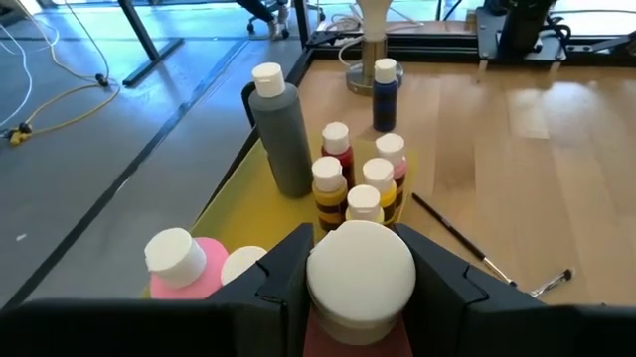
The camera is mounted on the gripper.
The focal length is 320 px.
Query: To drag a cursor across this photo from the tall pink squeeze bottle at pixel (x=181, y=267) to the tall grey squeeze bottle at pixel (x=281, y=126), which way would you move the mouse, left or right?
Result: Right.
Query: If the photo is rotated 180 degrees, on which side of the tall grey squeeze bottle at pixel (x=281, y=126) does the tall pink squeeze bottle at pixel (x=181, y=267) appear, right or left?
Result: Right.
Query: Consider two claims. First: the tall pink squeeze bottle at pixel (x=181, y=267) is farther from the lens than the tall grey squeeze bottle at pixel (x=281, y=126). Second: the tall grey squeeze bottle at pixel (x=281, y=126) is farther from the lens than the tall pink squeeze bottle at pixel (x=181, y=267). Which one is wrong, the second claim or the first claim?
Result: The first claim.
